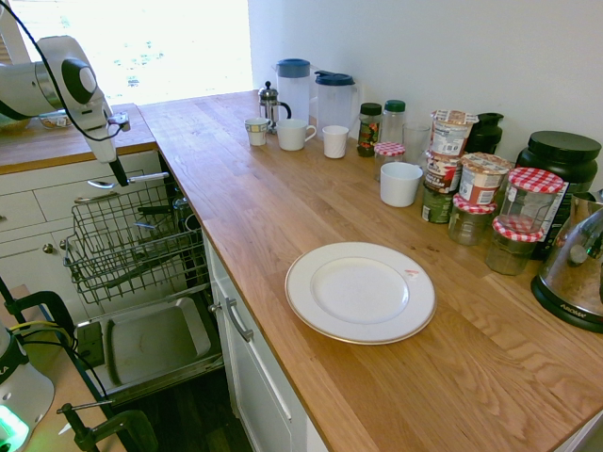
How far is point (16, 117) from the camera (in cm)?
72.4
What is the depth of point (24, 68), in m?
0.693
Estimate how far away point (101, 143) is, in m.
0.810
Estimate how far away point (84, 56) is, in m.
0.790
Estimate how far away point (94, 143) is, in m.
0.806
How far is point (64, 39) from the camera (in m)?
0.747
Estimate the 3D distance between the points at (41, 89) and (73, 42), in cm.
14.4
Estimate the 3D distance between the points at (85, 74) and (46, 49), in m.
0.084
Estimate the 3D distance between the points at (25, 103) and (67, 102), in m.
0.071
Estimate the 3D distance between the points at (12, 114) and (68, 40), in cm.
18.9
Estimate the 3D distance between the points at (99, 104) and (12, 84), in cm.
16.6
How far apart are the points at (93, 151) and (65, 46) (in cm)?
21.2
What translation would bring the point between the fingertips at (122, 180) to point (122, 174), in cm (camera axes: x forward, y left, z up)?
-2.0, -1.0, 1.2
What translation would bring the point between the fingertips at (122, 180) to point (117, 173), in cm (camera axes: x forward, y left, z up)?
-2.8, 0.1, 1.4
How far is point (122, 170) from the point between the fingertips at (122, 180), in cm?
3.6
